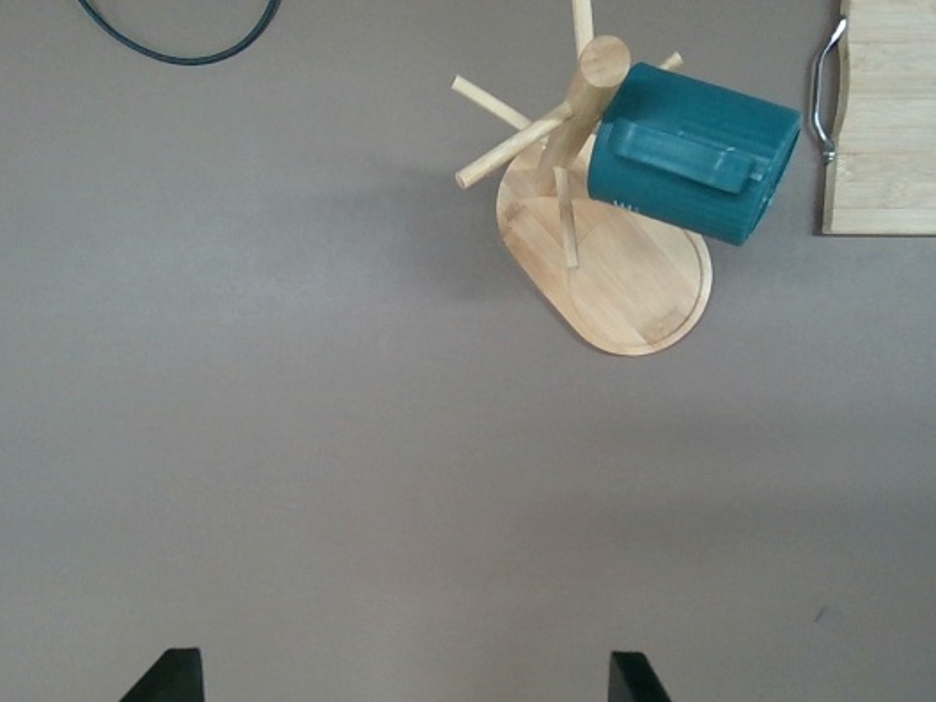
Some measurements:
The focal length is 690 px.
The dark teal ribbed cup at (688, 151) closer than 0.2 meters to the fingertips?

Nope.

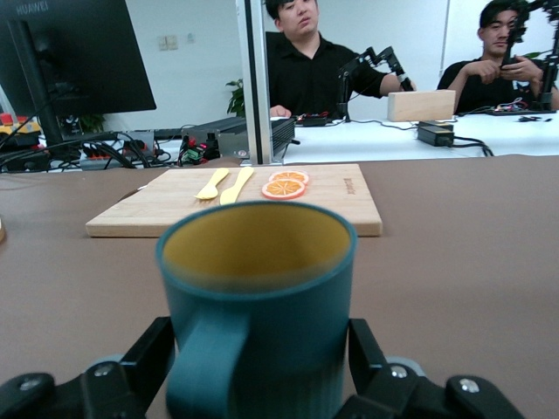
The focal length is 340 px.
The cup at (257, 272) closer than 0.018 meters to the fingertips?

Nope.

